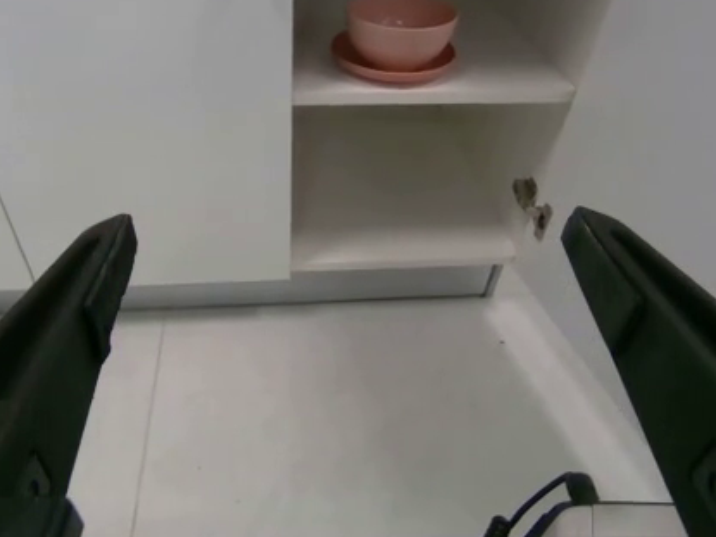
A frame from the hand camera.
Distance of the plate seen at <395, 64> from the lens? Use meters. Return JSON.
Answer:
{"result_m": 0.716}
Q: distance between the plate seen at <395, 64> and point <173, 290>? Use meters. Return JSON.
Answer:
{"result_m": 0.493}
Say the depth of point <173, 290>. Use meters. Return JSON.
Answer:
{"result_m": 0.905}
what is distance of point <496, 254> to the camera
Use meters. Return JSON.
Answer:
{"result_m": 0.932}
Estimate the camera's range to point <128, 197>. Use meters. Return JSON.
Answer:
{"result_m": 0.734}
I want the depth gap: how far behind point <321, 461> is point <299, 244>? Use meters. Return JSON.
Answer:
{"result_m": 0.137}
